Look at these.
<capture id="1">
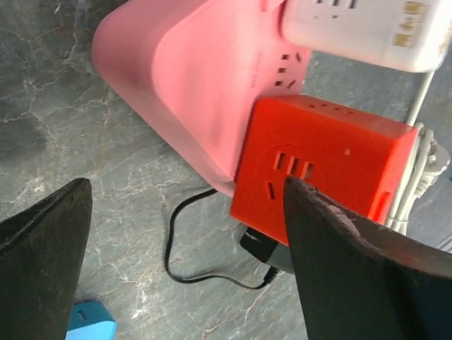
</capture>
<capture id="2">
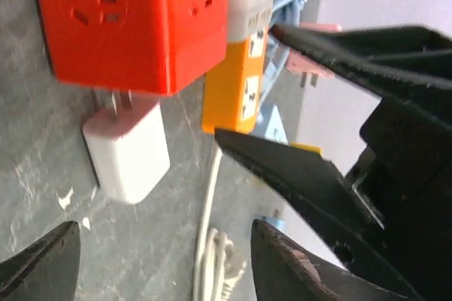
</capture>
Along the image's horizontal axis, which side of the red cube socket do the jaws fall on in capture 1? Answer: Left.
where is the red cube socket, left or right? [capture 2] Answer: Left.
